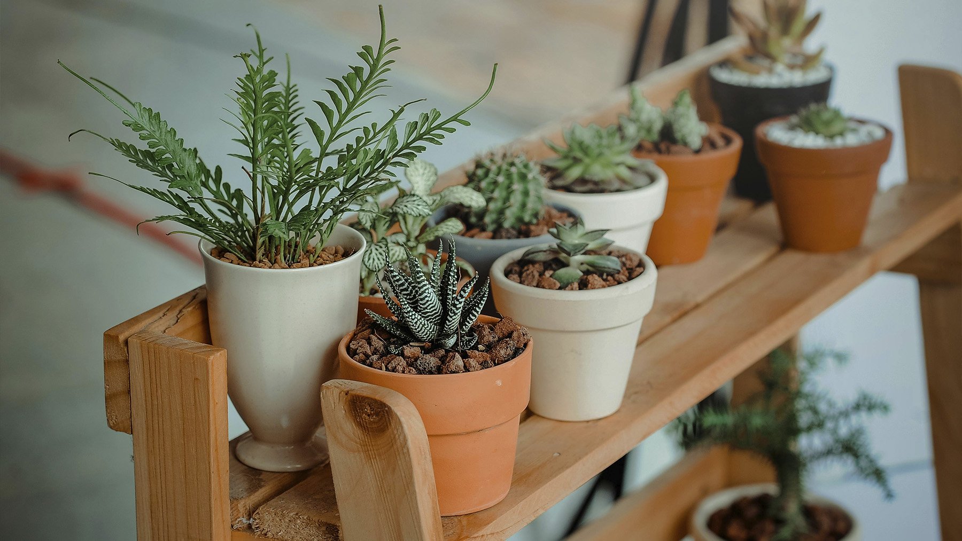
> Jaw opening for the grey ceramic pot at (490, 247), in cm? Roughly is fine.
10 cm
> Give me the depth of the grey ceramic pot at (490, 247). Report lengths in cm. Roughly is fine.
87 cm
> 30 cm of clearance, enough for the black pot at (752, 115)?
Yes
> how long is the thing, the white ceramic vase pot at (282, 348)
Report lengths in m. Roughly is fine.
0.14 m
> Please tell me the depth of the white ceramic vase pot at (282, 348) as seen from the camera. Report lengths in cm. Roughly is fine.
74 cm
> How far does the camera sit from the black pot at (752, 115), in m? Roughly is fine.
1.21 m
